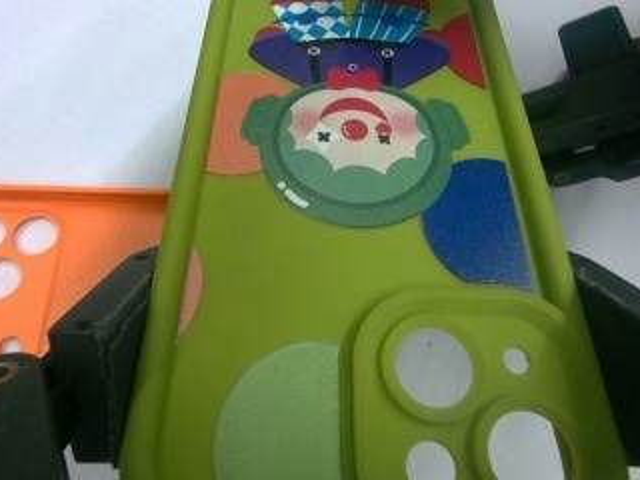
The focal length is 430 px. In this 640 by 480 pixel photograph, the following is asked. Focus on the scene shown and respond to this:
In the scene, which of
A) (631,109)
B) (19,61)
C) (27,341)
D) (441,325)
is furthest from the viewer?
(19,61)

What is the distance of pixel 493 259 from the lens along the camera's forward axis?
2.63 inches

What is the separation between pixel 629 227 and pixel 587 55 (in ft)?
0.317

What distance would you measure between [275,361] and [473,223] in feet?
0.124

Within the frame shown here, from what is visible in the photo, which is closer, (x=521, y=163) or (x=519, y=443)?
(x=521, y=163)

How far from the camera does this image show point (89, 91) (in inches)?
7.73

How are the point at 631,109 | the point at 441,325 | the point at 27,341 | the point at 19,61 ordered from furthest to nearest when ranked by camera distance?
the point at 19,61 → the point at 27,341 → the point at 631,109 → the point at 441,325

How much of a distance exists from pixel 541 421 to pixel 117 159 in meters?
0.196

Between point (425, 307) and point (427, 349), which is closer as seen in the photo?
point (425, 307)

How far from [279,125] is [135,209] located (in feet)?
0.376

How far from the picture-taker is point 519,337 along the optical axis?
6.2cm

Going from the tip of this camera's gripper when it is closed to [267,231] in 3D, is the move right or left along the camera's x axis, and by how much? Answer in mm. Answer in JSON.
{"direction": "left", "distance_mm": 17}

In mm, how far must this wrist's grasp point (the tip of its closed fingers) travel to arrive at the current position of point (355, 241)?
45

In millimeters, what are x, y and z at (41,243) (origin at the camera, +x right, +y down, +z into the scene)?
(-107, 1, 164)

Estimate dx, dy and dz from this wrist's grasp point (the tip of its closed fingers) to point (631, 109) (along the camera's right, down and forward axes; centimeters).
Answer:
(7.5, -4.2, 0.4)

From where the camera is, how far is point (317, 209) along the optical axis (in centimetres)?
7.0

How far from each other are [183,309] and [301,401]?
2.2 cm

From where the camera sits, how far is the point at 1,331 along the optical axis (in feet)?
0.488

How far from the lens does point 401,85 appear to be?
0.276 feet

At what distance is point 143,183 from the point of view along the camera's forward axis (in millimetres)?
180

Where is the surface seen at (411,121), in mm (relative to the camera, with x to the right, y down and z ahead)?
(17, -22, 80)

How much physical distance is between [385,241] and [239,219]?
0.93 inches

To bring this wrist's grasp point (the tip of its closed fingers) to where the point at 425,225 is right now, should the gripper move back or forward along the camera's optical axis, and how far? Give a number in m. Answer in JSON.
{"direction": "back", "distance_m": 0.043}

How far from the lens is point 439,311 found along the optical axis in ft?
0.206

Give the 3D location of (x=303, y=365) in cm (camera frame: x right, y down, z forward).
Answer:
(-0.2, 1.7, 6.0)

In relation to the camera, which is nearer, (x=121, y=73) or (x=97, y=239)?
(x=97, y=239)

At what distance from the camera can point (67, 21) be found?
0.212m
